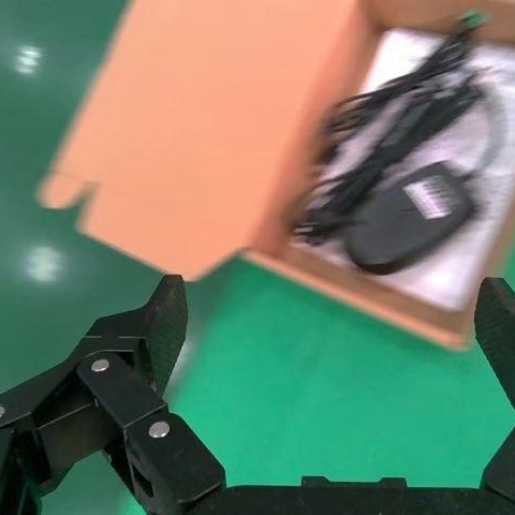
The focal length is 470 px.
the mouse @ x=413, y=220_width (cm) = 6
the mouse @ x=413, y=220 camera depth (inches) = 14
